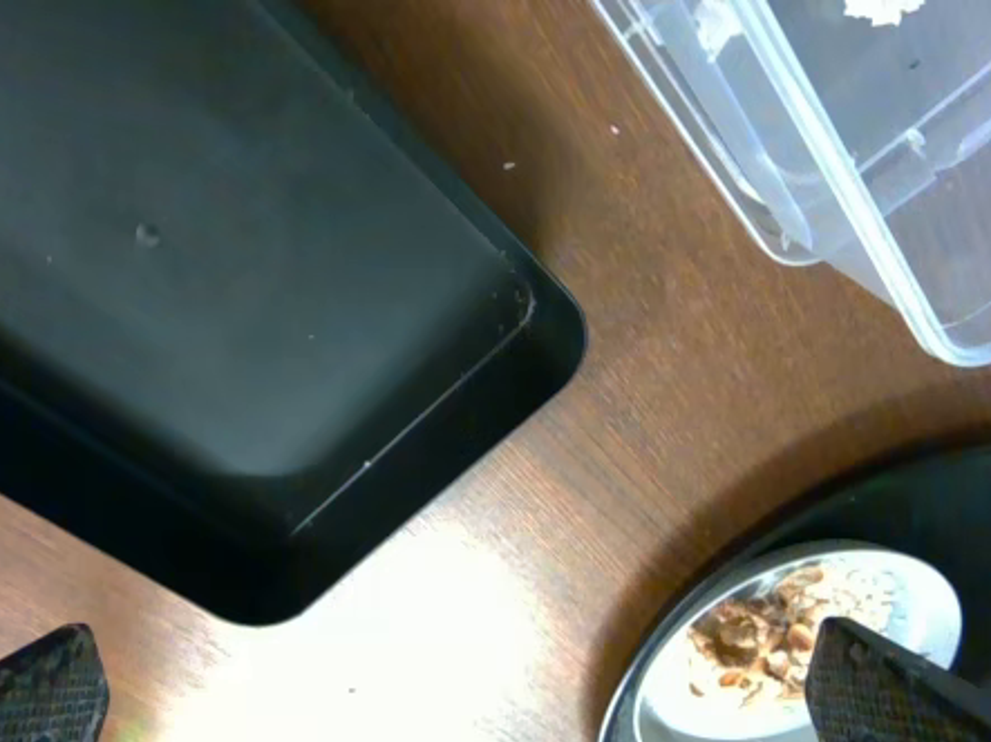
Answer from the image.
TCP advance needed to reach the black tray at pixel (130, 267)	18.0cm.
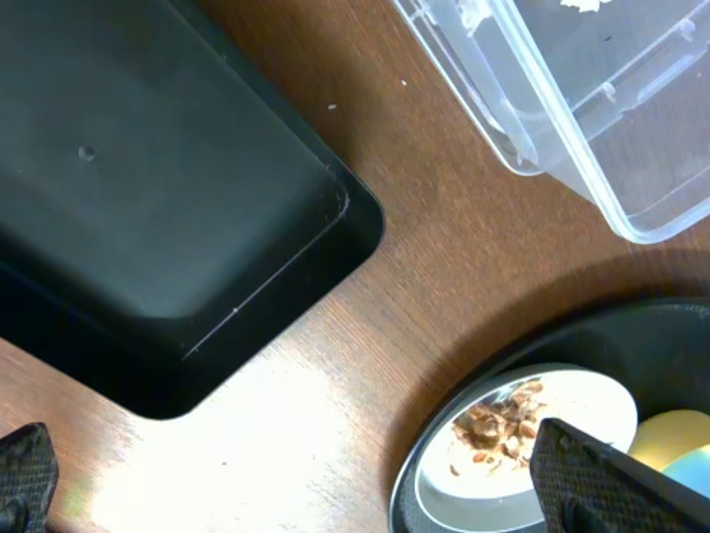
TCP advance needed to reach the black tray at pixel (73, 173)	18.9cm.
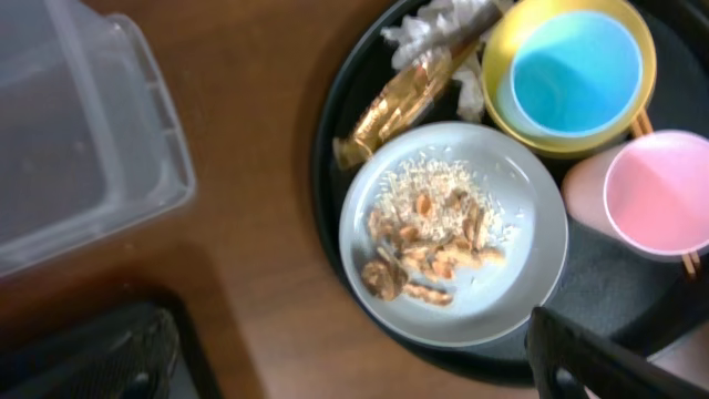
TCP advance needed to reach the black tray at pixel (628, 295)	16.8cm.
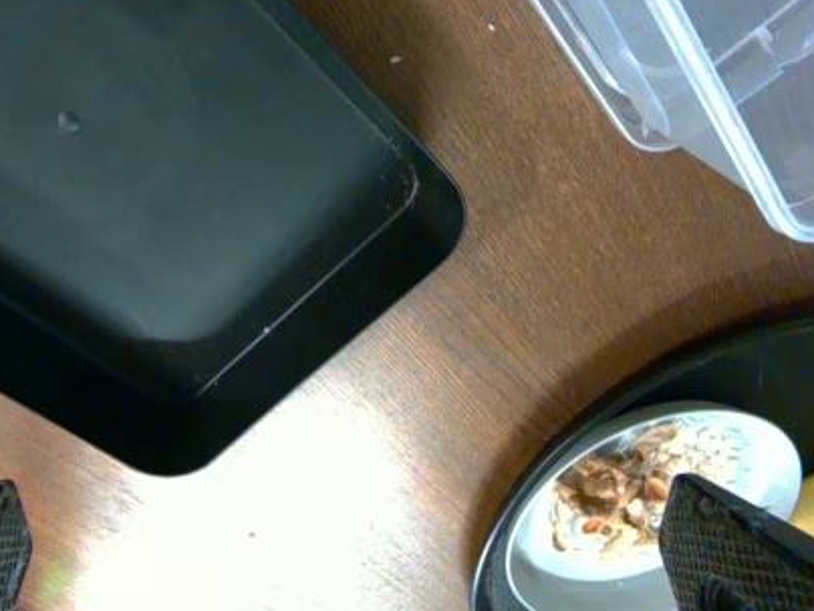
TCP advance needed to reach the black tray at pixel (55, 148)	18.9cm.
